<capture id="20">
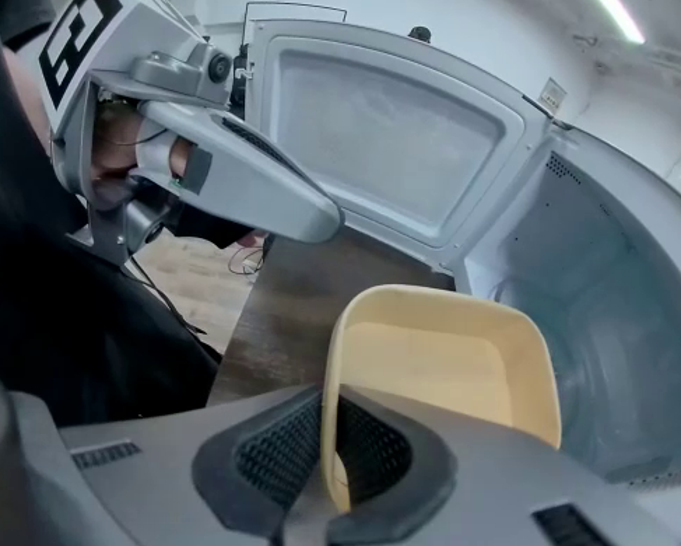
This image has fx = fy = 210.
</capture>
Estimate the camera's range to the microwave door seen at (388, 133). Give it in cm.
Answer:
22
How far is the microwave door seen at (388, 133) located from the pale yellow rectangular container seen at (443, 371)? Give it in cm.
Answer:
25
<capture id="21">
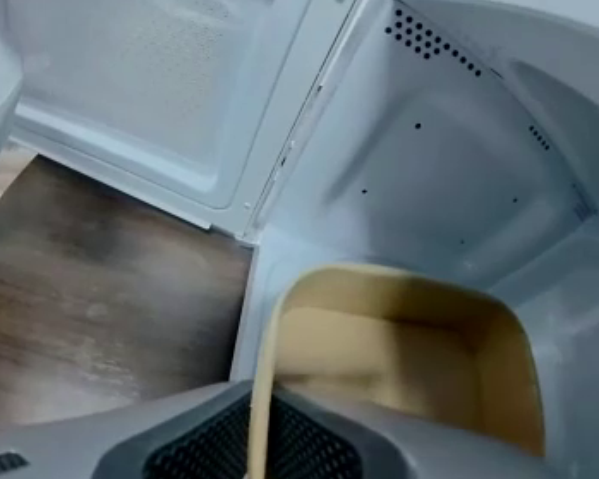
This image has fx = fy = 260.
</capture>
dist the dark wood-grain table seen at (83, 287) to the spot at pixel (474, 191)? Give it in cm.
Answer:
32
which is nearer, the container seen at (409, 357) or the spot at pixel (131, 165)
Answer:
container seen at (409, 357)
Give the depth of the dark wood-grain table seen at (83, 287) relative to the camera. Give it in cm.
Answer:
16
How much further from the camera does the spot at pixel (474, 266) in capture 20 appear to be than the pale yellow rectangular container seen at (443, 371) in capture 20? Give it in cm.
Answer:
13
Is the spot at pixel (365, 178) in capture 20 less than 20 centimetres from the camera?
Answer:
no
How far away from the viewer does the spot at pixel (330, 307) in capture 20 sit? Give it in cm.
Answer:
24
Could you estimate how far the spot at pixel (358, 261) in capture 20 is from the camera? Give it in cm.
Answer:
29
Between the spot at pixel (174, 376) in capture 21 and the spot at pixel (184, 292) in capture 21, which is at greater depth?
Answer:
spot at pixel (184, 292) in capture 21
